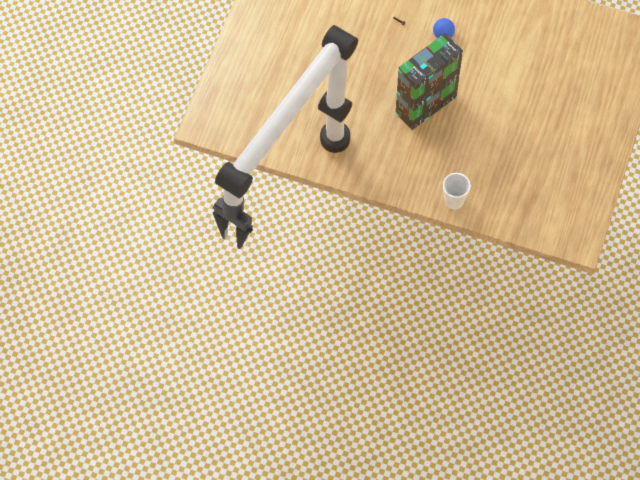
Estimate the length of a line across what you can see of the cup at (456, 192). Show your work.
Physical size ≈ 8.4 cm
Edge pixels: (456, 173), (456, 208)
Size in pixels = 208 - 173 = 35 px
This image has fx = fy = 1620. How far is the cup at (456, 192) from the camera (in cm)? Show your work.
Distance = focal length * physical size / size in pixels = 1620 * 8.4 / 35 = 388.8 cm
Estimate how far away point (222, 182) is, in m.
3.476
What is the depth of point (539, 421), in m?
4.653
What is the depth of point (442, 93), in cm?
394.5
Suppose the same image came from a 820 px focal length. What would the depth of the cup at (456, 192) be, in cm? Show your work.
Distance = focal length * physical size / size in pixels = 820 * 8.4 / 35 = 196.8 cm
